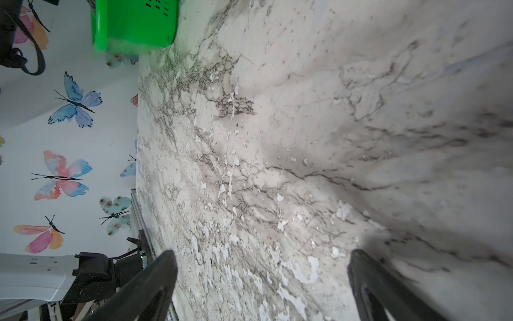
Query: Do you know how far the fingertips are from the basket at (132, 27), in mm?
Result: 318 mm
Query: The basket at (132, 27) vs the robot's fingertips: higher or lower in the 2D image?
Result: higher
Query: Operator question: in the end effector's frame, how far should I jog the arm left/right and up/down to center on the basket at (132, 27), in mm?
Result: left: 175 mm / up: 130 mm
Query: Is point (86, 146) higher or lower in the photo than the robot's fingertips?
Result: higher
